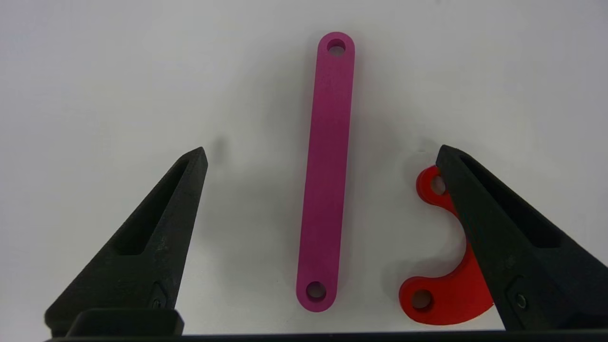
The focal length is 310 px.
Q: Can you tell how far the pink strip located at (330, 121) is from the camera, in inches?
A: 5.7in.
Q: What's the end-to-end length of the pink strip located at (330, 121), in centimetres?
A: 13.1cm.
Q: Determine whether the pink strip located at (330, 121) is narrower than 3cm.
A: Yes.
